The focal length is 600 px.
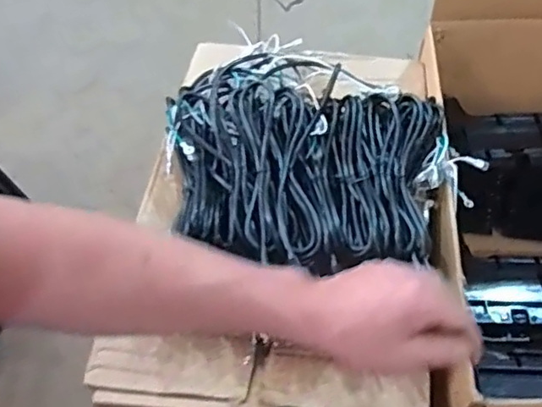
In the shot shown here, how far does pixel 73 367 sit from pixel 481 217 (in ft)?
3.749

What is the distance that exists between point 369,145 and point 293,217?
13.1 cm

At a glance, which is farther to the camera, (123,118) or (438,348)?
(123,118)

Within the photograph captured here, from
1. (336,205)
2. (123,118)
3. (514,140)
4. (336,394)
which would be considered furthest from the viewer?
(123,118)

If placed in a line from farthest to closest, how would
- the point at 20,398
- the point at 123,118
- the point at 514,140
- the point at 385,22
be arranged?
1. the point at 385,22
2. the point at 123,118
3. the point at 20,398
4. the point at 514,140

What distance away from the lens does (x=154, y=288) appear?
1.464 ft

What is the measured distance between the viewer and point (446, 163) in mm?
703

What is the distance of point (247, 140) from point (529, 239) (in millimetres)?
531

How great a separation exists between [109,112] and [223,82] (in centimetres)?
139.3

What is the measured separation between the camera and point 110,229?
1.470 ft

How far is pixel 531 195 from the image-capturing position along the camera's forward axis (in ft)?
3.003

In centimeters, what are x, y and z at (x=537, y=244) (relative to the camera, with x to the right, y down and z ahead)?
(43.9, 6.8, 96.4)

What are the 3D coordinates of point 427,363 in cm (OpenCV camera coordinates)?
(12.9, 13.0, 49.0)

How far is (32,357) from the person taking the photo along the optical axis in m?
1.607

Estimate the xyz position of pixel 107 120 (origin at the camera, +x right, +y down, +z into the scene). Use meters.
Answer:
(-0.555, -0.287, 2.070)

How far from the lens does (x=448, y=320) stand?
0.477 metres

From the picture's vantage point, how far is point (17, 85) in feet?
7.867

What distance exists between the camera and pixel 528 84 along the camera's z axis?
0.977 m

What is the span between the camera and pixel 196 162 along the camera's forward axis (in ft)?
2.371

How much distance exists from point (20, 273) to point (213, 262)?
137 millimetres

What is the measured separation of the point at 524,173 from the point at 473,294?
0.199 metres

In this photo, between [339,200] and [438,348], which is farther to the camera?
[339,200]
